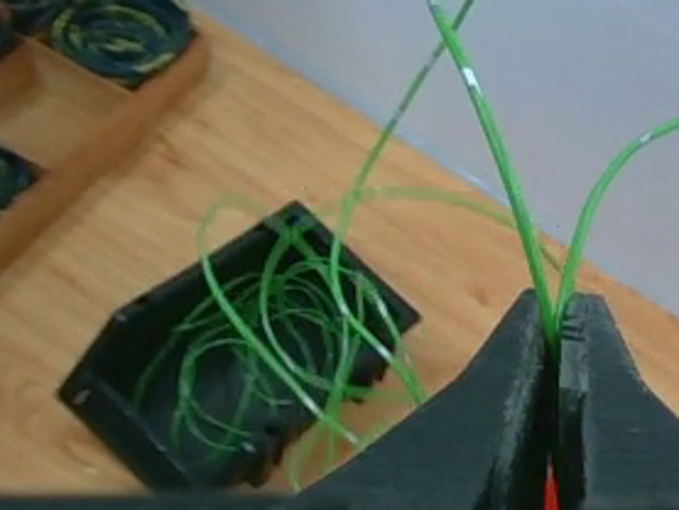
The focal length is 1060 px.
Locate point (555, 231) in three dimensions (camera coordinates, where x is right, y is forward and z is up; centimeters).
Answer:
(17.6, 85.5, 1.8)

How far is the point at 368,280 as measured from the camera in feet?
2.33

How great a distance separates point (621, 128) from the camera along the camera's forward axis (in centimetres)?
74.6

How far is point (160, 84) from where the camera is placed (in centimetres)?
82.5

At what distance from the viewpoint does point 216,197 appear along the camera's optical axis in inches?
32.53

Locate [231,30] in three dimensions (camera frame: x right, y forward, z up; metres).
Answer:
(-0.086, 0.926, 0.190)

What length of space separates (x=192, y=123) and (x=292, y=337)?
21.2 centimetres

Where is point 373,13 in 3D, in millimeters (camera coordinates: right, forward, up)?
(28, 821, 186)

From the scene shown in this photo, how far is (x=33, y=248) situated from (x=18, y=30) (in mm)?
157

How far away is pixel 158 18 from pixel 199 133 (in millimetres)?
92

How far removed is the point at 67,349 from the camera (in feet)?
2.43

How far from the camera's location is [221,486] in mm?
651

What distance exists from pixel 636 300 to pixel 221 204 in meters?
0.33

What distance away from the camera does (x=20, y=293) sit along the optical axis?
75.8cm

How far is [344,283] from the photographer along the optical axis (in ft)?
2.38

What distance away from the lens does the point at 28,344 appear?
73.9cm
